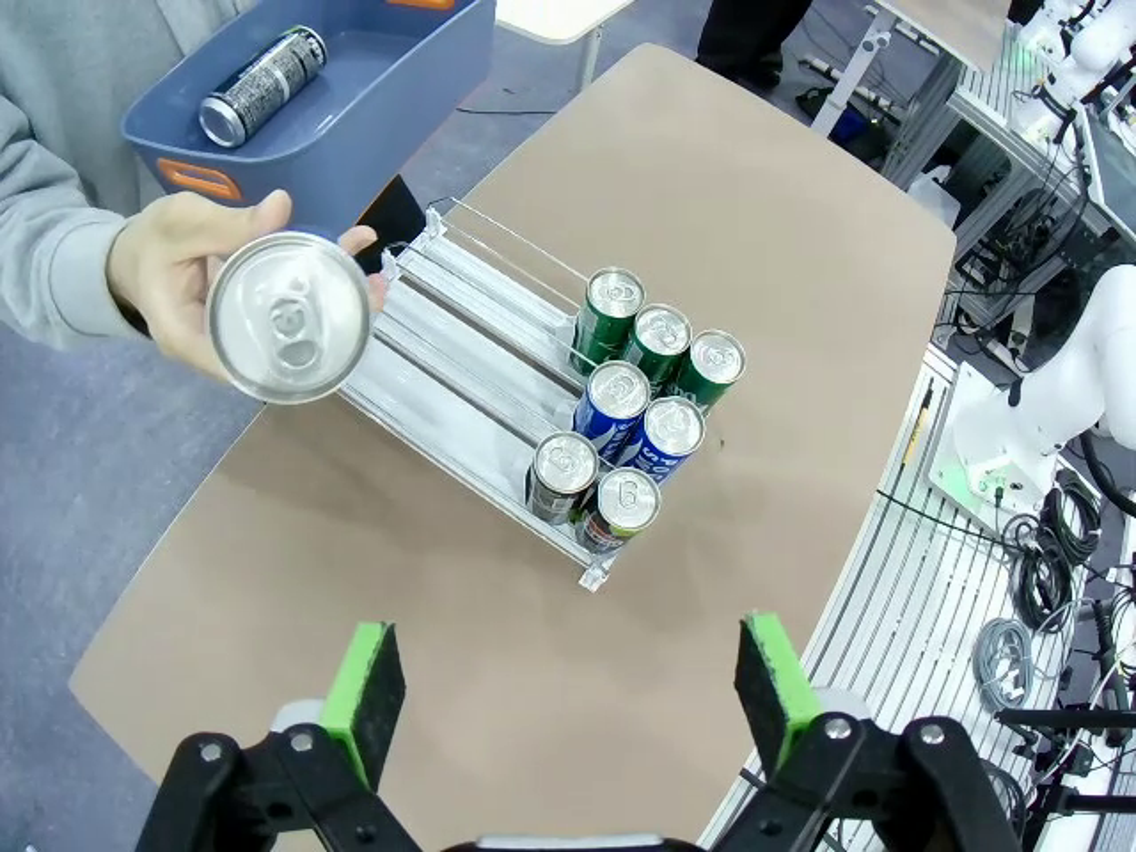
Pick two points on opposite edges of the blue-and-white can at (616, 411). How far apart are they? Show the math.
True size ~ 4.7 cm
Opposite edges: (584, 392), (635, 422)
Apparent size = sqrt((635 - 584)**2 + (422 - 392)**2) = 59 px
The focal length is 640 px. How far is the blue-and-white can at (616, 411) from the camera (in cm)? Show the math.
Distance = focal length * true size / apparent size = 640 * 4.7 / 59 = 51.0 cm
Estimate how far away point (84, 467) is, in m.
1.352
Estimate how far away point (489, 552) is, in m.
0.592
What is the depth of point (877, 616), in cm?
76.3
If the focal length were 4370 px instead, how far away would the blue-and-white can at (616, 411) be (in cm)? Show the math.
Distance = focal length * true size / apparent size = 4370 * 4.7 / 59 = 348.1 cm
